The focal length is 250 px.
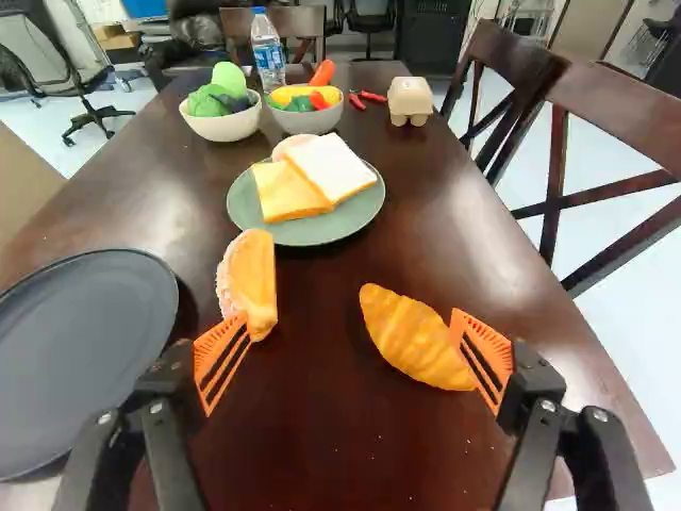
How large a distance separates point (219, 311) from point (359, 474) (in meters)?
0.220

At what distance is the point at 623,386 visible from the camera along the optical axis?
0.791 feet

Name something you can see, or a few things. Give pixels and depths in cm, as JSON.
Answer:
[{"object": "orange-brown croissant", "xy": [414, 339], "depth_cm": 23.3}, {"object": "bottle", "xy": [267, 51], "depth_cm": 53.8}, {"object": "table", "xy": [351, 468], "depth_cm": 20.9}, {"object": "empty dark plate", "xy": [80, 341], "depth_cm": 27.2}, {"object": "egg carton", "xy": [410, 98], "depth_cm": 53.7}, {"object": "green plate", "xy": [320, 230], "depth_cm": 37.5}]

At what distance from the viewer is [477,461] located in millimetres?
210

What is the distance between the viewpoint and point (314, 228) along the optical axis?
37.9 cm

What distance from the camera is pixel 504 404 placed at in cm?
11.9

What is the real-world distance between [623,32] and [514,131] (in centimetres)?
497.4

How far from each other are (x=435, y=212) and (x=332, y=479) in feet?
1.186

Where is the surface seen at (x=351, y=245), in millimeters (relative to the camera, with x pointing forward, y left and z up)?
(365, -2, 31)

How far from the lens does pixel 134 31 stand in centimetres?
253.6

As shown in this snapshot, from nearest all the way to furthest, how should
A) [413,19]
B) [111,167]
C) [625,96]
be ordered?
[625,96]
[111,167]
[413,19]

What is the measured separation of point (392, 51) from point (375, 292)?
11.843 feet

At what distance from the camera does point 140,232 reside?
0.384m

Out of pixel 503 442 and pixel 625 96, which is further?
pixel 625 96

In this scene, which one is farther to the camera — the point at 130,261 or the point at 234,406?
the point at 130,261

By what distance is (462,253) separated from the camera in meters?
0.352

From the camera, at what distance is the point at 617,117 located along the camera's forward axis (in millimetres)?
406

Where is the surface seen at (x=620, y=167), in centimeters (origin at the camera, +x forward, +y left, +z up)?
(180.5, -198.8, 73.1)
